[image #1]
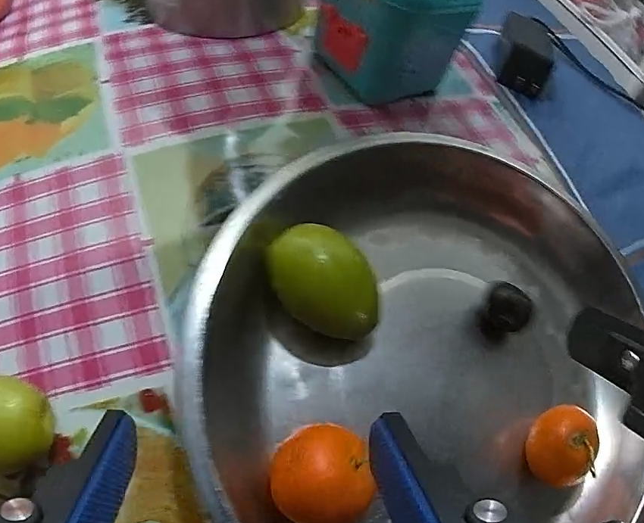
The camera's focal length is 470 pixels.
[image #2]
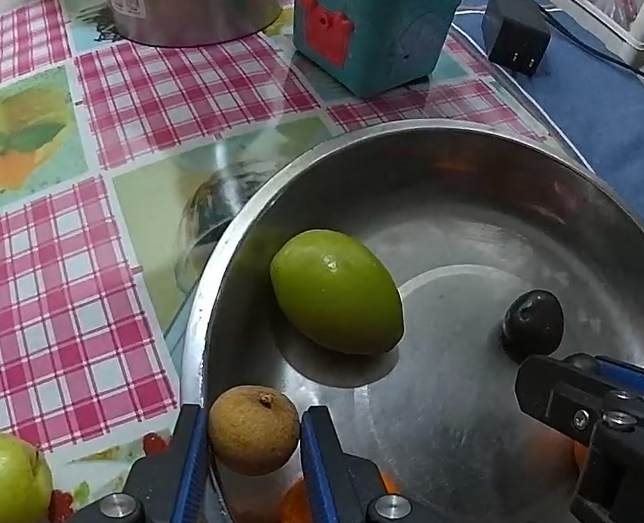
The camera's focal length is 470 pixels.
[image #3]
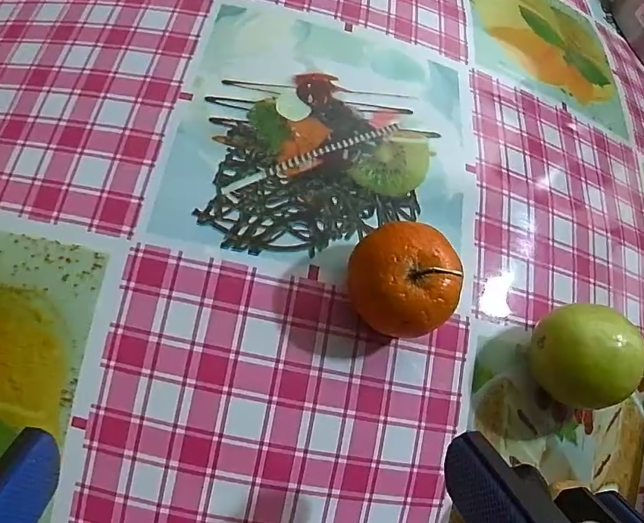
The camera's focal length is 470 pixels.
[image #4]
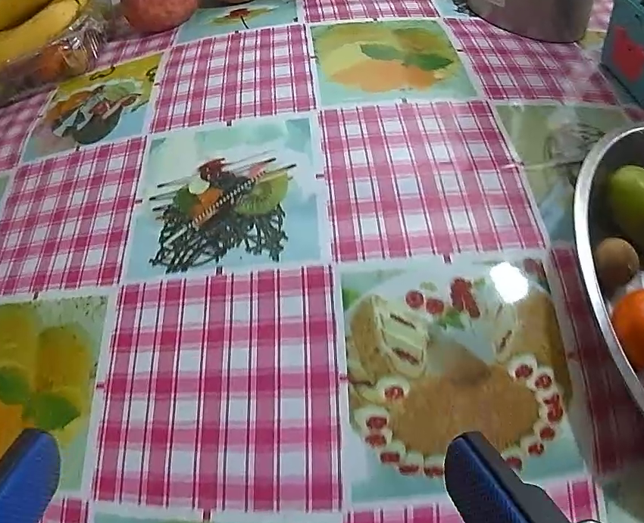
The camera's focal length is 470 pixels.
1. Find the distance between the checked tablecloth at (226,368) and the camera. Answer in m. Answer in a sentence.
Looking through the camera, the checked tablecloth at (226,368) is about 0.223 meters away.
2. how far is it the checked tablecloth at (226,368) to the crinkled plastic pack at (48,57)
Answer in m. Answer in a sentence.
distance from the checked tablecloth at (226,368) to the crinkled plastic pack at (48,57) is roughly 0.356 meters
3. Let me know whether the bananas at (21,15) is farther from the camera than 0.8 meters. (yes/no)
no
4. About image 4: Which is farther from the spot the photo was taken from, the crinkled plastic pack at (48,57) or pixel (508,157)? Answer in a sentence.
Of the crinkled plastic pack at (48,57) and pixel (508,157), the more remote from the camera is the crinkled plastic pack at (48,57).
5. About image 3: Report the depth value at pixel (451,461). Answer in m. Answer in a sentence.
Along the camera's viewing axis, pixel (451,461) is 0.107 meters out.
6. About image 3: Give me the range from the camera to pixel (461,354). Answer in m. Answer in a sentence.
From the lens, pixel (461,354) is about 0.163 meters away.
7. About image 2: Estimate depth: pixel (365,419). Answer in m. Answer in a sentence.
Pixel (365,419) appears at a camera distance of 0.168 meters.
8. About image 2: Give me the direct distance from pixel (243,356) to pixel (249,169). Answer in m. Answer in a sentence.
Taking depth into account, pixel (243,356) and pixel (249,169) are 0.100 meters apart.
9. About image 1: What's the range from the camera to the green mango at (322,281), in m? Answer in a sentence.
The green mango at (322,281) lies at roughly 0.180 meters from the camera.
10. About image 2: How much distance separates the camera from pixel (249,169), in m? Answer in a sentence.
The z-distance from the camera to pixel (249,169) is 0.220 meters.
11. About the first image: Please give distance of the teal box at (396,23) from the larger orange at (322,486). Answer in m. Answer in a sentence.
Between the teal box at (396,23) and the larger orange at (322,486), the distance is 0.220 meters.
